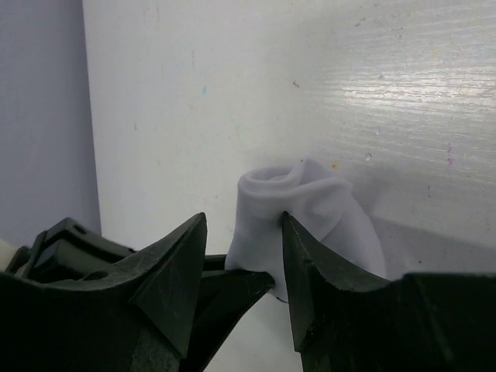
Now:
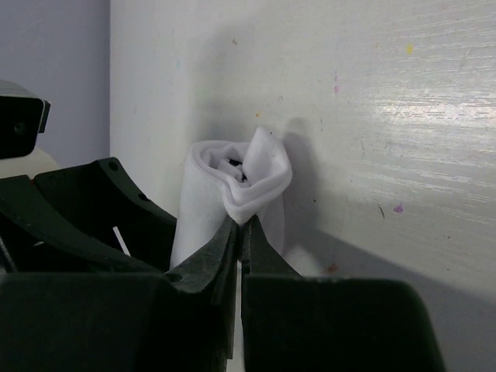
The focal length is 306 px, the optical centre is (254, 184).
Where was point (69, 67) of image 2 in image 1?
[41, 74]
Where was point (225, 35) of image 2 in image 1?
[280, 74]
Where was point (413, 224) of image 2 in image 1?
out of view
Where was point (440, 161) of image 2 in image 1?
out of view
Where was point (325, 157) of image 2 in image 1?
[435, 224]
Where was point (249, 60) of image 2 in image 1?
[321, 108]
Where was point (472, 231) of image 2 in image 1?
out of view
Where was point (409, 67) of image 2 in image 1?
out of view
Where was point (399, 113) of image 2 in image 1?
out of view
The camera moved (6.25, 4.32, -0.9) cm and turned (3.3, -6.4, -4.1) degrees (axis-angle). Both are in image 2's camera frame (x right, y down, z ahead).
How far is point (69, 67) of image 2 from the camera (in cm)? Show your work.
Match in image 1: (41, 74)
Lens distortion: small
Corrected for the turn = (41, 74) rotated by (-3.3, 6.4, 4.1) degrees = (99, 87)
Disparity in x = 99 - 69 = 30 px
Pixels from centre = 99 - 254 = -155 px
Depth = (focal length * move right - pixels from centre * move ahead) / disparity = (306 * 6.25 - (-155) * (-0.9)) / 30 = (1912.5 - 139.5) / 30 = 1773 / 30 = 59.1 cm
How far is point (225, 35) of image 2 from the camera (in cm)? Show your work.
Match in image 1: (280, 74)
Lens distortion: small
Corrected for the turn = (280, 74) rotated by (-3.3, 6.4, 4.1) degrees = (321, 95)
Disparity in x = 321 - 225 = 96 px
Pixels from centre = 321 - 254 = 67 px
Depth = (focal length * move right - pixels from centre * move ahead) / disparity = (306 * 6.25 - 67 * (-0.9)) / 96 = (1912.5 - (-60.3)) / 96 = 1972.8 / 96 = 20.6 cm
